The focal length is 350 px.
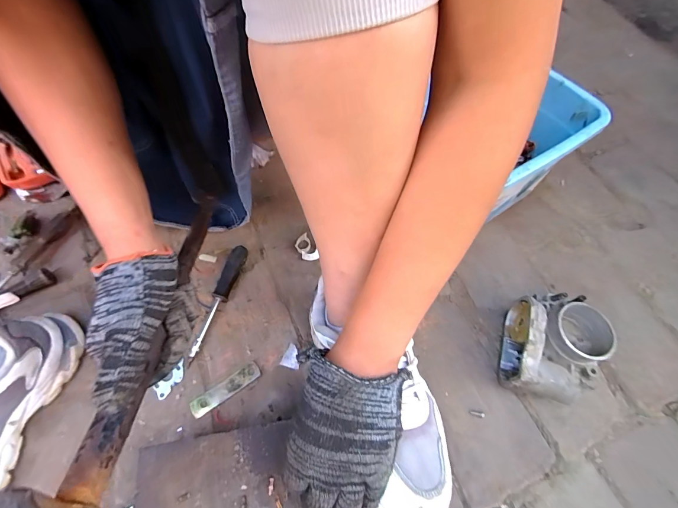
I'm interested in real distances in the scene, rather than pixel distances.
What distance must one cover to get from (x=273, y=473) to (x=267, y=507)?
25mm

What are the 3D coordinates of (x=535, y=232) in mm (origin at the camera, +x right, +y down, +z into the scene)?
(314, -35, 548)

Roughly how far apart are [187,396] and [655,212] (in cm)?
76.8

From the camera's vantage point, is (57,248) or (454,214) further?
(57,248)

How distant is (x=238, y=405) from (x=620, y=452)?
0.445 meters

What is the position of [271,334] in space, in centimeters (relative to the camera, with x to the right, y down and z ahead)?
(-8.9, 10.6, 45.4)

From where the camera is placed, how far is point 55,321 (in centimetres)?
41.6

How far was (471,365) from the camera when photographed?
431 mm

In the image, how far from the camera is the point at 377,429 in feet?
0.861

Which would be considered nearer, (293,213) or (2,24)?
(2,24)

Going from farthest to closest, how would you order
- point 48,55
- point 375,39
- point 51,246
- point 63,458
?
point 51,246, point 63,458, point 48,55, point 375,39

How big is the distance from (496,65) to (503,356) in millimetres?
355

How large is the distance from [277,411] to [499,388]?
0.267 metres

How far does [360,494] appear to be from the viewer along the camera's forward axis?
254 millimetres

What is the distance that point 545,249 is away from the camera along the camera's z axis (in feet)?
1.720

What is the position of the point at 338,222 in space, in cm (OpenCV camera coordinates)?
(-0.1, -2.4, 27.1)

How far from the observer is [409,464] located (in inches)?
11.02

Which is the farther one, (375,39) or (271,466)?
(271,466)

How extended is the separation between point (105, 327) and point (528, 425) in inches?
17.26

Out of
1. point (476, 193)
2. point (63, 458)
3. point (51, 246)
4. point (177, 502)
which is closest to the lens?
point (476, 193)

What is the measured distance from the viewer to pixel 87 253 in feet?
1.668

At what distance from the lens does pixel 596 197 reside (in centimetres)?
58.7

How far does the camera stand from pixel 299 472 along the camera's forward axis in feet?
0.845
